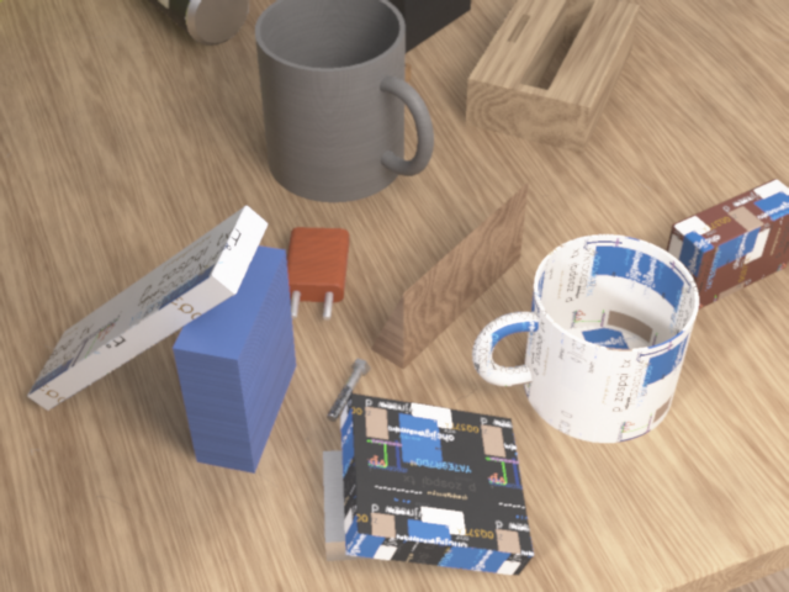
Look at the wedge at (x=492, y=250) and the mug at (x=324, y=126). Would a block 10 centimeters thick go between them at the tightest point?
no

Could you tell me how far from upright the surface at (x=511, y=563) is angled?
approximately 0°

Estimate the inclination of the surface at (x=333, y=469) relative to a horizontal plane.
approximately 0°

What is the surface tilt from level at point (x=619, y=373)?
approximately 90°

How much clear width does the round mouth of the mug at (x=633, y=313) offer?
approximately 8 centimeters

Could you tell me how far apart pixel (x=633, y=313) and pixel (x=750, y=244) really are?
approximately 8 centimeters

